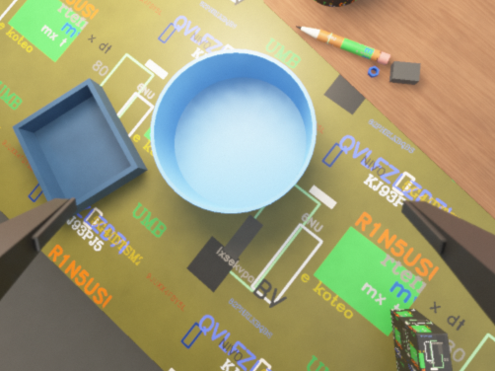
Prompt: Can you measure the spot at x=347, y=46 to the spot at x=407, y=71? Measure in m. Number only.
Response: 0.085

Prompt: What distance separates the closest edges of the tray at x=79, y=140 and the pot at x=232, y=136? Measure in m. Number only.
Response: 0.041

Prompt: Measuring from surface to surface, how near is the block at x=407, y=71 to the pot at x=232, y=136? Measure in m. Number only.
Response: 0.124

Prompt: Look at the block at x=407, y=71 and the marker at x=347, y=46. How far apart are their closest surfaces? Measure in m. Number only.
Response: 0.007

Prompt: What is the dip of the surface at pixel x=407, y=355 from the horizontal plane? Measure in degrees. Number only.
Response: 90

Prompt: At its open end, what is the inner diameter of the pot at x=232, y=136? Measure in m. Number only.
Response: 0.189

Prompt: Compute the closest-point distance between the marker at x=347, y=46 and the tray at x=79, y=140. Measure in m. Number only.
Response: 0.288

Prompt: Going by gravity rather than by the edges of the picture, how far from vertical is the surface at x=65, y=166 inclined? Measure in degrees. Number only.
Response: 90

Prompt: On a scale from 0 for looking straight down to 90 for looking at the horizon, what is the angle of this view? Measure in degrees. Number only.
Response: 6

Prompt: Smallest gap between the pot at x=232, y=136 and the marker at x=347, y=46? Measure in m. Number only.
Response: 0.083

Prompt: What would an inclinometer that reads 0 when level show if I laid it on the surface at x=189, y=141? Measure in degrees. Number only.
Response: 0

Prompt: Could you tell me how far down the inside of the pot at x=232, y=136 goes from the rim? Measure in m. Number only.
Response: 0.080

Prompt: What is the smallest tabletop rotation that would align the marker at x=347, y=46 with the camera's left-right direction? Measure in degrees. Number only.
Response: 25

